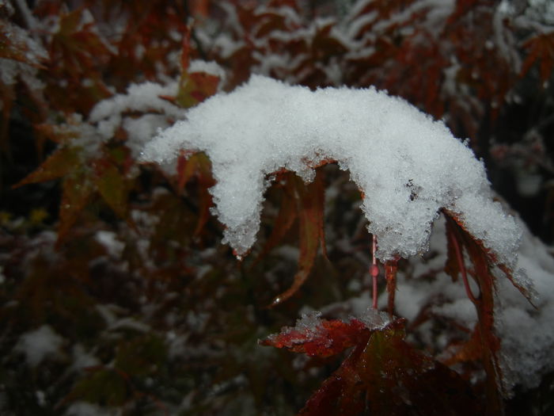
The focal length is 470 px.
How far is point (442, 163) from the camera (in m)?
0.10
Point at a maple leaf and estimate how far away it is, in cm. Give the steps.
Pixel: (375, 370)
Edges: (271, 335), (481, 406)
Apparent size = √((481 - 271)² + (406 - 335)²) = 222 px
True size ≈ 4.6 cm
Distance = focal length · true size / apparent size = 470 · 4.6 / 222 = 9.7 cm
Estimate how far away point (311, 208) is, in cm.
11.7
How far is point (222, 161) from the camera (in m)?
0.12
